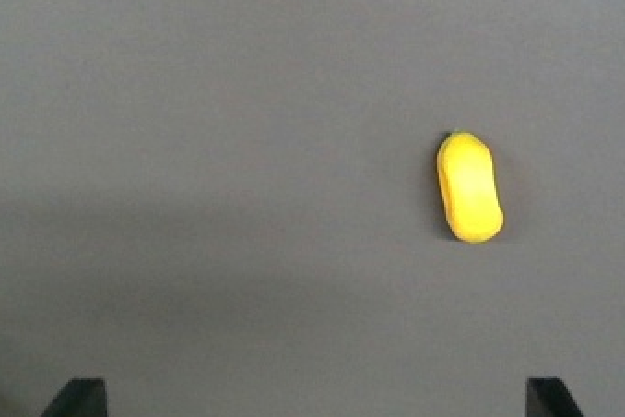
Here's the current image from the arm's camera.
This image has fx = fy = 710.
**Question:** Do I correct left or right to get aligned with the yellow lemon seen at column 469, row 187?
**Answer:** right

**Question:** how far do the fingers have to go forward to get to the yellow lemon seen at column 469, row 187
Use inches. Round it. Spell it out.
**Answer:** fifteen inches

